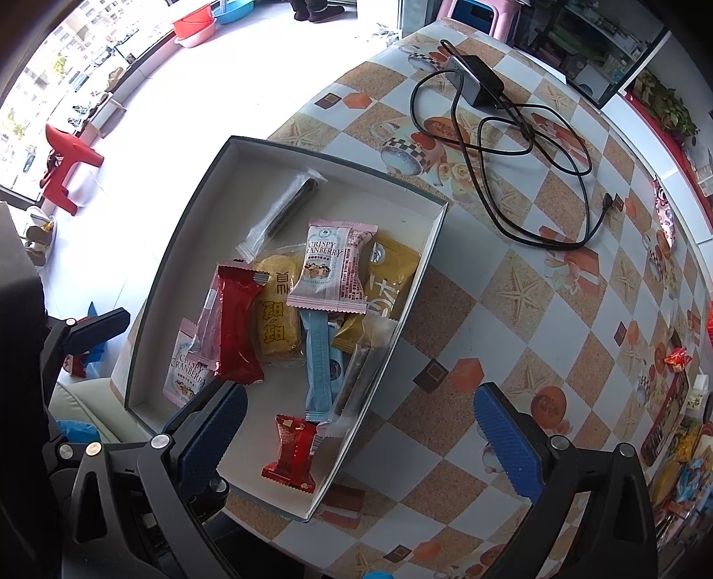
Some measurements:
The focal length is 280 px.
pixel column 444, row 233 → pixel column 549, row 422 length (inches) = 9
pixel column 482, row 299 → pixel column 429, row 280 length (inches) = 2
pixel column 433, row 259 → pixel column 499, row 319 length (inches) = 3
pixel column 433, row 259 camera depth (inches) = 9
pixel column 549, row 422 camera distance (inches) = 8
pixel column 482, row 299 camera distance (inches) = 9
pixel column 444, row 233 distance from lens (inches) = 9
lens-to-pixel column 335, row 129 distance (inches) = 10
